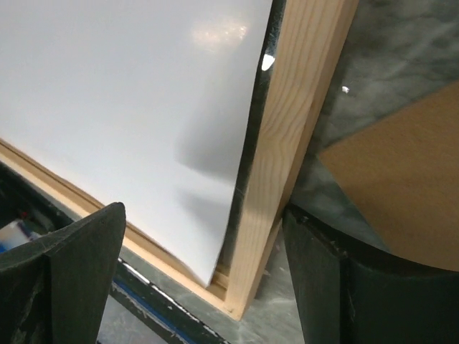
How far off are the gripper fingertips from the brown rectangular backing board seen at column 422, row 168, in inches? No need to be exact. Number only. 4
